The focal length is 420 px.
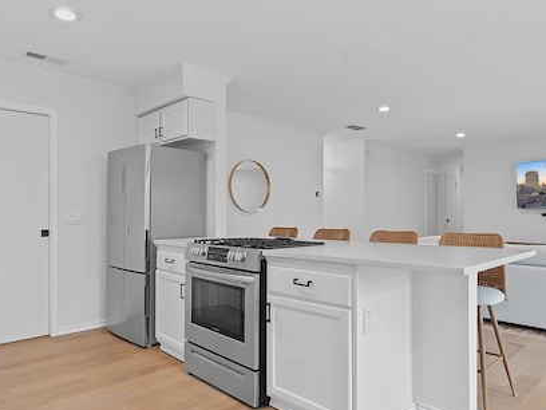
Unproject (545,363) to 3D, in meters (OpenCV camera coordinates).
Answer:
(1.90, 1.11, 2.98)

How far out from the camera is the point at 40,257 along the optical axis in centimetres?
356

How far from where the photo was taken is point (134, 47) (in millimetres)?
3107

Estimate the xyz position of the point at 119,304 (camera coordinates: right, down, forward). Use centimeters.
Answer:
(-133, 87, 362)

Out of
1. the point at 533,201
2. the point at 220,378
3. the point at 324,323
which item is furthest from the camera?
the point at 533,201

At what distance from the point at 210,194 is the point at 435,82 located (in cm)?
233

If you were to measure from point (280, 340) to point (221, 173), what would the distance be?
6.32 feet

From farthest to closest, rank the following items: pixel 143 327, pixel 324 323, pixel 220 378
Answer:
pixel 143 327, pixel 220 378, pixel 324 323

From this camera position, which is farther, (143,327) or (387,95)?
(387,95)

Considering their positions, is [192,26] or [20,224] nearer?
[192,26]

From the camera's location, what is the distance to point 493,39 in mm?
3081

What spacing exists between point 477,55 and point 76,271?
3790 millimetres

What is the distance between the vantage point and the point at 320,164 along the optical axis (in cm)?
611

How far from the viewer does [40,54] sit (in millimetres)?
3222

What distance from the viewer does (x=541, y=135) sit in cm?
661

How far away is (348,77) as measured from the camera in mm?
3849

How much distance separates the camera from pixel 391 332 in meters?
2.10

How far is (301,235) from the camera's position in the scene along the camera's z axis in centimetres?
579

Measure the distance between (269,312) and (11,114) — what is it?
2.74 metres

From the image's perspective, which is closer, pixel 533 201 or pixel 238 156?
pixel 238 156

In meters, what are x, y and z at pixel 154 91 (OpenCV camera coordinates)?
(-1.07, -1.02, 3.85)

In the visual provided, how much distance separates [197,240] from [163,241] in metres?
0.39

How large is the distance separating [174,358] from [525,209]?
20.4 ft
